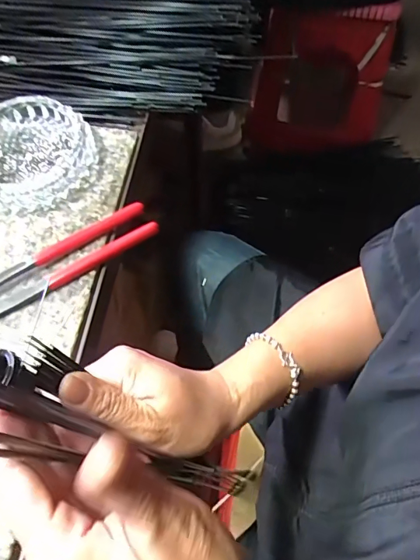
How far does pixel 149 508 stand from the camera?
147 mm

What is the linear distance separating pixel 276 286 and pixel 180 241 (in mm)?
707

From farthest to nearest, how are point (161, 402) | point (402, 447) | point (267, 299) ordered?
point (267, 299)
point (402, 447)
point (161, 402)

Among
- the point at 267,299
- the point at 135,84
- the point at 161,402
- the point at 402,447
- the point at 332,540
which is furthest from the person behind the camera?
the point at 267,299

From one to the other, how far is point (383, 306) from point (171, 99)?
30.6 cm

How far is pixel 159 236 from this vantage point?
3.866ft

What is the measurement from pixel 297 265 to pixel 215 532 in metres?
1.07

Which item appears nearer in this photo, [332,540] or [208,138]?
[332,540]

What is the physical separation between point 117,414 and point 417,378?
171 mm

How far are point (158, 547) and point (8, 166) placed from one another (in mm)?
389

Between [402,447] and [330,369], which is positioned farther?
[330,369]

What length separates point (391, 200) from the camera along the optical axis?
1.34 meters

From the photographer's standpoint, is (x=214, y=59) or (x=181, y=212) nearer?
(x=214, y=59)

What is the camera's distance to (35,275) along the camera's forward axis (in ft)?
1.23

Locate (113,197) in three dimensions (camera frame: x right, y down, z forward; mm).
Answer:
(-93, -78, 416)

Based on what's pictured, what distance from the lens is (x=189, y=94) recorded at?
18.75 inches

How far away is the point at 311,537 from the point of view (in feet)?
1.05

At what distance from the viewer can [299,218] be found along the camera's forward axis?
1.26 meters

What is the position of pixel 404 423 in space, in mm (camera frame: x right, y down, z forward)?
(117, 87, 265)

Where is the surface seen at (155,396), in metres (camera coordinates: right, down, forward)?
(-0.030, 0.063, 0.232)

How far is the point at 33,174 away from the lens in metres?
0.42

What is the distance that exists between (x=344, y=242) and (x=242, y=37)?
0.79m

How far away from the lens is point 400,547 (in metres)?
0.21
